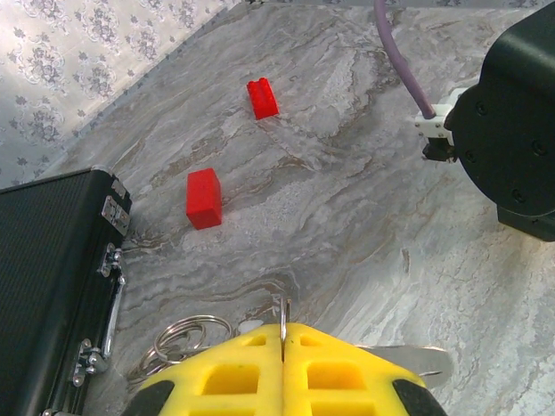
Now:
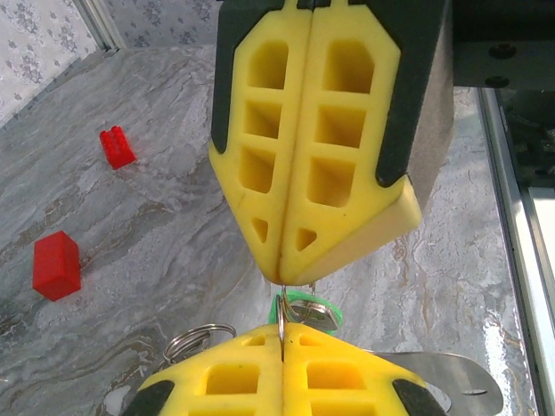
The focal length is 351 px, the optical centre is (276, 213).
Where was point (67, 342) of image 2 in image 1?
[207, 268]
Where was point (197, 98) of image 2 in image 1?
[343, 61]
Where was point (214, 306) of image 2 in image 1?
[348, 269]
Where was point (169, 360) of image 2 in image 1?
[304, 307]
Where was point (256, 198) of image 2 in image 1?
moved
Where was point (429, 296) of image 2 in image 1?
out of view
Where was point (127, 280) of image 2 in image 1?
[265, 225]
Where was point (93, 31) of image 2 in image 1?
out of view
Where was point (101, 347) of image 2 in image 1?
[237, 280]
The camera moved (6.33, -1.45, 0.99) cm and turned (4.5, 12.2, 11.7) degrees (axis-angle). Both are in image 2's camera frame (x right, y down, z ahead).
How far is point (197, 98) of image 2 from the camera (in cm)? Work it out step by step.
Match in image 1: (343, 61)
Lens distortion: small
Corrected for the turn = (343, 61) rotated by (-4.5, -12.2, -11.7) degrees = (239, 91)
Disparity in x = 239 - 197 = 42 px
Pixels from centre = 239 - 276 = -37 px
Depth = (focal length × move right - pixels from centre × move ahead) / disparity = (351 × 6.33 - (-37) × 0.99) / 42 = (2221.83 - (-36.63)) / 42 = 2258.46 / 42 = 53.8 cm
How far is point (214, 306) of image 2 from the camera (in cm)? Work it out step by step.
Match in image 1: (348, 269)
Lens distortion: small
Corrected for the turn = (348, 269) rotated by (-4.5, -12.2, -11.7) degrees = (286, 288)
Disparity in x = 286 - 214 = 72 px
Pixels from centre = 286 - 276 = 10 px
Depth = (focal length × move right - pixels from centre × move ahead) / disparity = (351 × 6.33 - 10 × 0.99) / 72 = (2221.83 - 9.9) / 72 = 2211.93 / 72 = 30.7 cm
